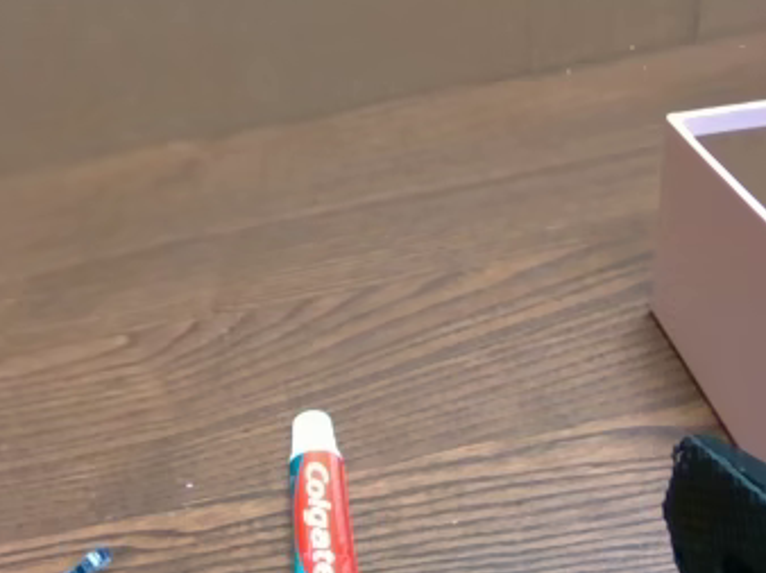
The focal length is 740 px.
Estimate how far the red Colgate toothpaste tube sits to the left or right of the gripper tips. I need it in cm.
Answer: 0.4 to the right
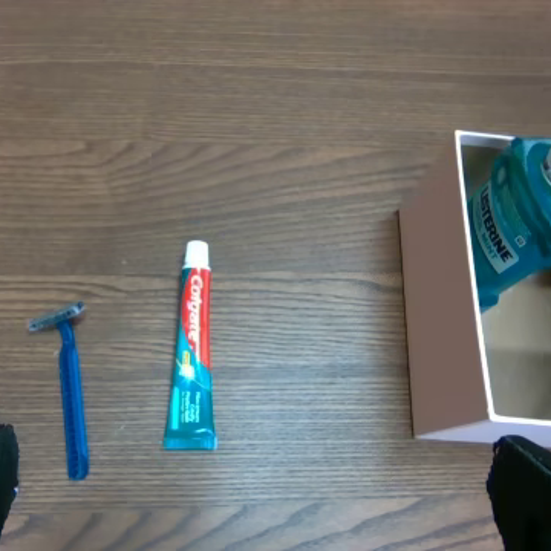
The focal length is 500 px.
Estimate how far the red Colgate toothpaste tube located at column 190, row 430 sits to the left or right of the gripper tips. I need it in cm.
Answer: 3.9 to the left
